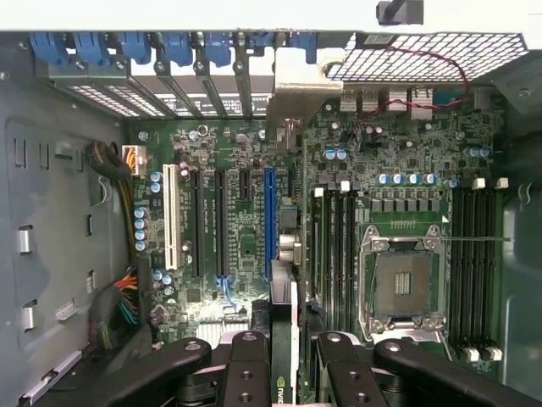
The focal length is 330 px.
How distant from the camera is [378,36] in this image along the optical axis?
0.14 m

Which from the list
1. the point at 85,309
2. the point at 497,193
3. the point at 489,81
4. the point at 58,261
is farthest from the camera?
the point at 497,193

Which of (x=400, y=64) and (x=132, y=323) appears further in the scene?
(x=132, y=323)

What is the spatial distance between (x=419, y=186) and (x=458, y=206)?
0.124ft

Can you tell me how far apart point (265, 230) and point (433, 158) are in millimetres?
158

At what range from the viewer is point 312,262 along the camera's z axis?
28.8cm

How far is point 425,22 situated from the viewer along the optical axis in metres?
0.13

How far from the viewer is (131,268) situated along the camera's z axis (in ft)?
0.86

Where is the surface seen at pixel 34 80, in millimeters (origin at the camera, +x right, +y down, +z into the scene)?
(-121, -65, 169)

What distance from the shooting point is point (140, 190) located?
28.0 centimetres

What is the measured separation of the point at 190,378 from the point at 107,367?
137 millimetres

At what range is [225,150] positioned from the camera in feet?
0.92

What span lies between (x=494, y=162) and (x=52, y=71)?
33.1 centimetres

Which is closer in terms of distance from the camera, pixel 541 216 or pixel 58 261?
pixel 58 261

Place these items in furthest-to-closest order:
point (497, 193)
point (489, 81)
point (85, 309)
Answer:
point (497, 193), point (489, 81), point (85, 309)

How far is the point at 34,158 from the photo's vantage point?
16.9 cm

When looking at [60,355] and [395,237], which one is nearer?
[60,355]

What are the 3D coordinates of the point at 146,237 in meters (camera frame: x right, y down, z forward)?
(-0.104, 0.026, 0.281)

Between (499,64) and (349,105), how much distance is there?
100 millimetres

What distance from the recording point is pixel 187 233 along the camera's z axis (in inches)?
11.13

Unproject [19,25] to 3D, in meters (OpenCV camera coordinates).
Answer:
(-0.097, -0.070, 0.127)

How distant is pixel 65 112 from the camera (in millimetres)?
197

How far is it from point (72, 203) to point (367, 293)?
0.780 feet
